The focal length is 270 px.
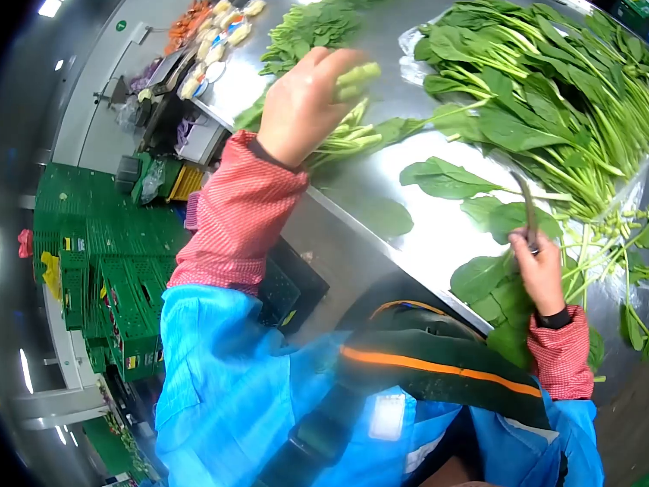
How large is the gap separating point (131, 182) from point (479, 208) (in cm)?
204.7

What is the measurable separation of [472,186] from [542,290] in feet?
0.911

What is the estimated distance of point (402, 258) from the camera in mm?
539

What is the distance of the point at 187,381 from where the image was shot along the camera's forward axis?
0.178 meters

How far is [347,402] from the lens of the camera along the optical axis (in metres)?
0.190

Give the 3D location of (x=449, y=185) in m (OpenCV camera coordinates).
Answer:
(0.253, -0.122, 0.491)

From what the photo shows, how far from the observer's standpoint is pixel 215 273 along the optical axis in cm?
27.5

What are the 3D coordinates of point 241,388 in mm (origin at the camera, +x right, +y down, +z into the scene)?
(-68, 108, 174)

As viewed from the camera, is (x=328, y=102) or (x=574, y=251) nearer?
(x=328, y=102)

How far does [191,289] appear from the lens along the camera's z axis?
0.272 m

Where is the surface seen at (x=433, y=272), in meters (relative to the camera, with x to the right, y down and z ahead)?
(0.219, 0.059, 0.504)

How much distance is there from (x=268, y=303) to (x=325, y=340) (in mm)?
1453

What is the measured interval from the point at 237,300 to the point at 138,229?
5.809 feet

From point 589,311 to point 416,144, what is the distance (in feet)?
2.125

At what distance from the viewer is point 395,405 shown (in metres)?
0.174

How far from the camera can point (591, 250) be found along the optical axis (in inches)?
12.54

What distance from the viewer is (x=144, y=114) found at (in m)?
1.233

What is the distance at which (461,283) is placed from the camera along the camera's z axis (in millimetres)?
465

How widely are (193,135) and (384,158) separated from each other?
153.5cm
